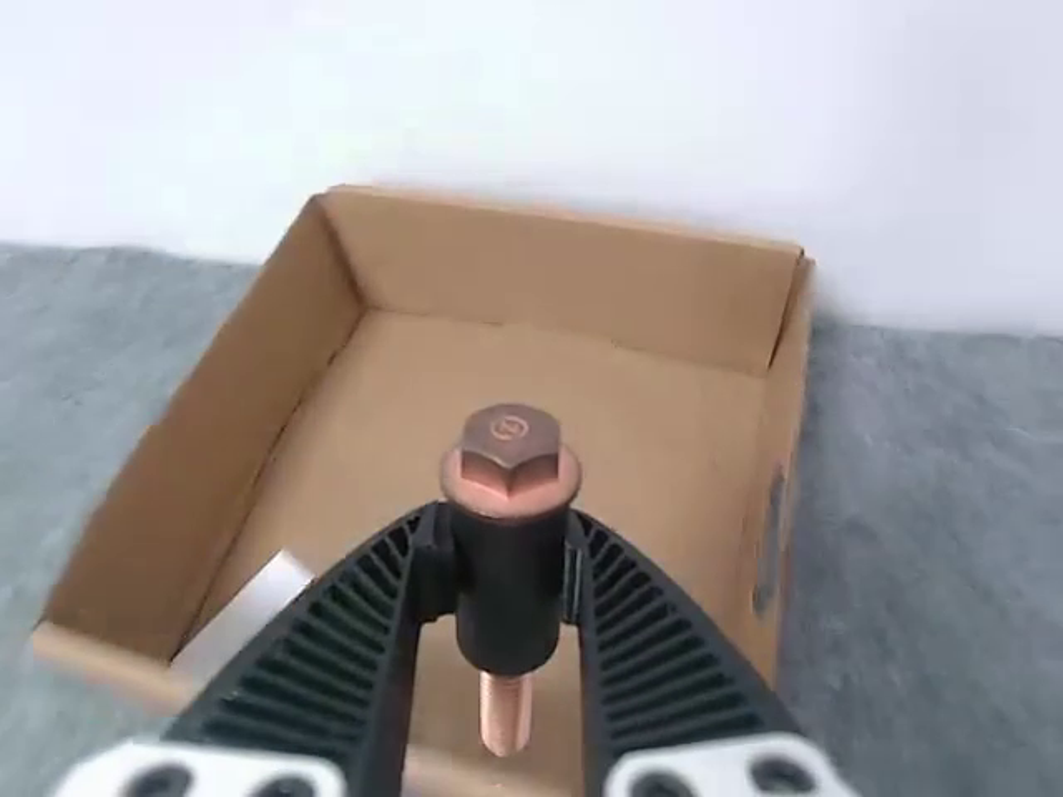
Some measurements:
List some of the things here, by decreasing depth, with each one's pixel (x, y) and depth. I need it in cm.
brown cardboard box: [324, 409], 31.4 cm
white rectangular object: [283, 578], 27.5 cm

